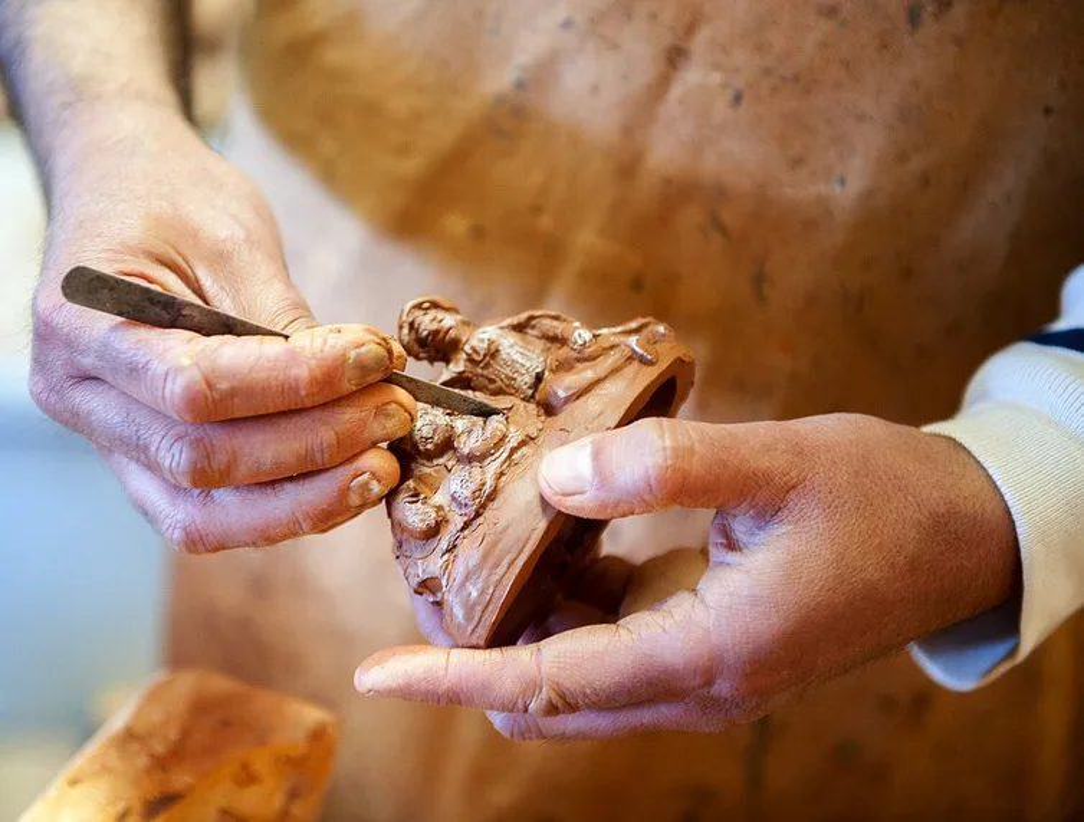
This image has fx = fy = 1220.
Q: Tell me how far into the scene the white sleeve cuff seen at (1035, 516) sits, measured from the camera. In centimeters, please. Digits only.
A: 34.9
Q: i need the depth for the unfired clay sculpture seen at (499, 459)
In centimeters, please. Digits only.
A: 33.6
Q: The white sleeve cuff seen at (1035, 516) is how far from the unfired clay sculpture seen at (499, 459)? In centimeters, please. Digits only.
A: 15.5
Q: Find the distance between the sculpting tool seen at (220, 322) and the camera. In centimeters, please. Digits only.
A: 30.9
